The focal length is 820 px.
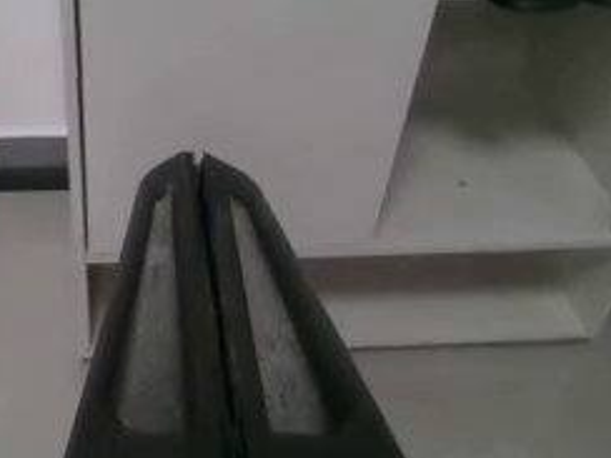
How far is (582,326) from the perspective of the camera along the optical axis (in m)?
0.921

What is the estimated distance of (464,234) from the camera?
2.636 ft

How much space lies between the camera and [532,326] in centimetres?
90.5

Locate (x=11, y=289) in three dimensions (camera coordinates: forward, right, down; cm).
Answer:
(84.1, -31.4, 6.5)

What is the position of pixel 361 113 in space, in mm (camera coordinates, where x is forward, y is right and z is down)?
(653, 40, -89)

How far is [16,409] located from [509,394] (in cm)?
48.3

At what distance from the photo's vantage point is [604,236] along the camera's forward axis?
2.690ft

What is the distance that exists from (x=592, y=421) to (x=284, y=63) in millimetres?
495

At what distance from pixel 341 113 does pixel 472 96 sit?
0.351m

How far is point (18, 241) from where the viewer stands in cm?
88.8

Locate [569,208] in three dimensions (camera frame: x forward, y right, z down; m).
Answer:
(0.852, 0.245, -0.020)

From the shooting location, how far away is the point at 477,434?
82.9 centimetres

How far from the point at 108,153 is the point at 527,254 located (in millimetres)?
510

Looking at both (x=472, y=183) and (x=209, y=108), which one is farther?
(x=472, y=183)

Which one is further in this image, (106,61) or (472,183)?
(472,183)

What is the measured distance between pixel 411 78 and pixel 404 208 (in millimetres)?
200

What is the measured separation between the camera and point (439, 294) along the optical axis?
89.6 cm

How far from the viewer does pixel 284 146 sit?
653 millimetres

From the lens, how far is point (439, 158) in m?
0.877

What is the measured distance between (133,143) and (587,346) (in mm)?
557
